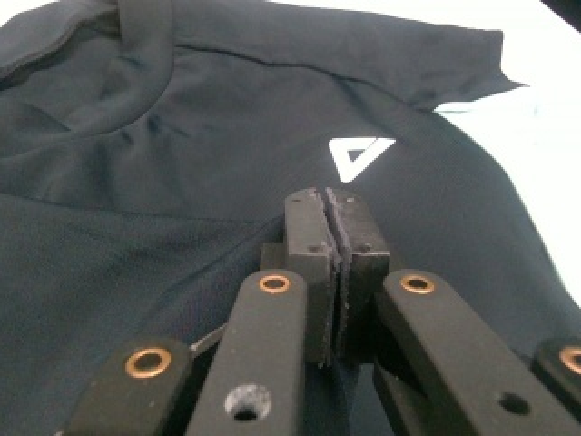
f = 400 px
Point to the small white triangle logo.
x=360, y=158
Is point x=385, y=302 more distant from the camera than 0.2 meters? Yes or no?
No
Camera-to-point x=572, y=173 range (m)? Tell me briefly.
0.238 meters or so.
